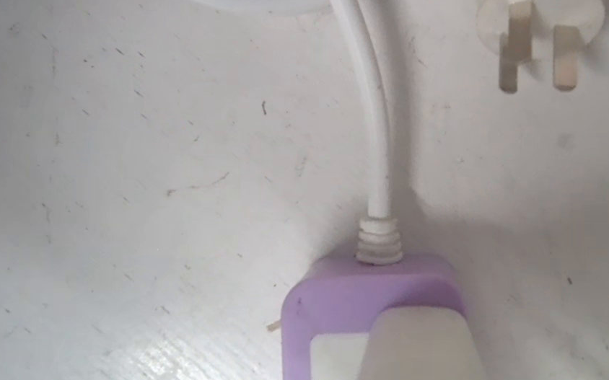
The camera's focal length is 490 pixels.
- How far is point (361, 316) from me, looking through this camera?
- 11cm
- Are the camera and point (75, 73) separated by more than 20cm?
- no
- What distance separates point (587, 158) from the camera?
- 13cm
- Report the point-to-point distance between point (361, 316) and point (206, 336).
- 6cm
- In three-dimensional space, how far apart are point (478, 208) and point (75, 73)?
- 12cm
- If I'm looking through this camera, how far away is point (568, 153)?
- 13cm
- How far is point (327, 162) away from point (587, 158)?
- 8cm
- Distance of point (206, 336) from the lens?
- 15cm
